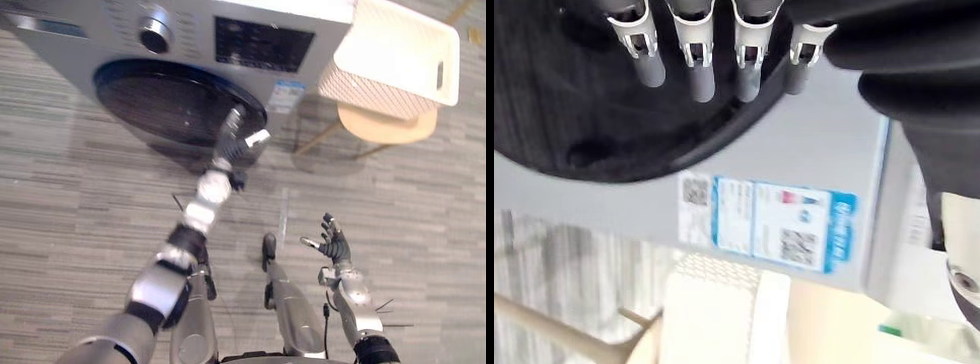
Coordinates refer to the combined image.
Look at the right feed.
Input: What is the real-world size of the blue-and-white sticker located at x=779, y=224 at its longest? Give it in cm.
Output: 15
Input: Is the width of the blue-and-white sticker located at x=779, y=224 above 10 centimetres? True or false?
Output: false
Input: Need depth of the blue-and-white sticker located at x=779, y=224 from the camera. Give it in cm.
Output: 26
